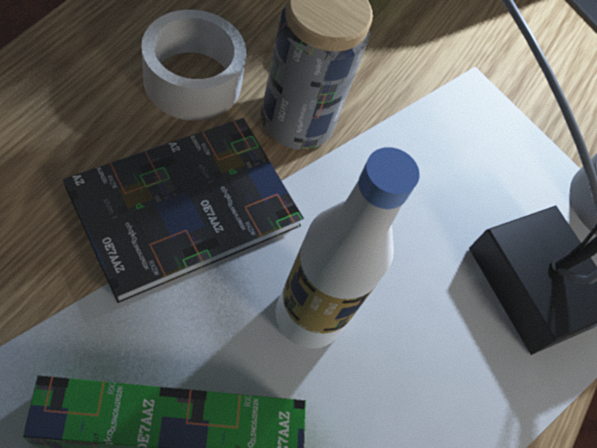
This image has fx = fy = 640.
Q1. Give me the range from the camera to the surface at (x=332, y=337). Answer in m. Roughly is fine.
A1. 0.52

Q2. Can you tell how far the box located at (x=157, y=417) is from the camera, in m? Roughly is fine.
A2. 0.45

Q3. Let me know the depth of the book located at (x=180, y=207). Answer in m. Roughly is fine.
A3. 0.56

